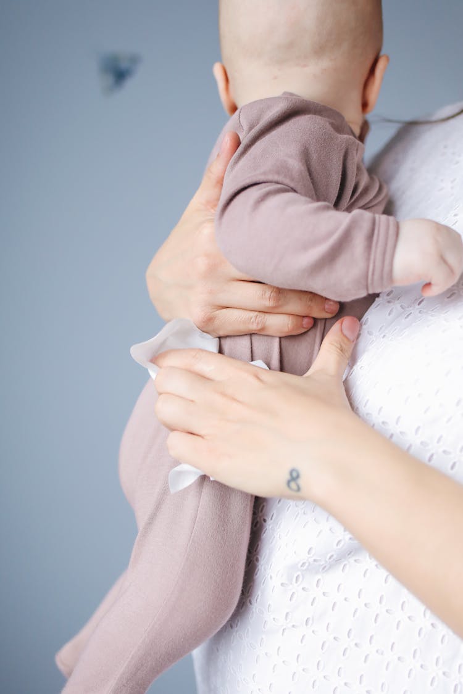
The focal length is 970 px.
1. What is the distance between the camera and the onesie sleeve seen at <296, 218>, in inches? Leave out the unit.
26.7
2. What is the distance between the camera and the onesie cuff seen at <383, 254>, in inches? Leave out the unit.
26.1
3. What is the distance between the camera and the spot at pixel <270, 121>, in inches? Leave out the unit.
29.2
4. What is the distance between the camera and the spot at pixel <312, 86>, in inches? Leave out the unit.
31.2
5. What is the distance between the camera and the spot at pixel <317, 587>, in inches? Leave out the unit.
27.4
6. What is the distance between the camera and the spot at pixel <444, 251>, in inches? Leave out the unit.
25.9
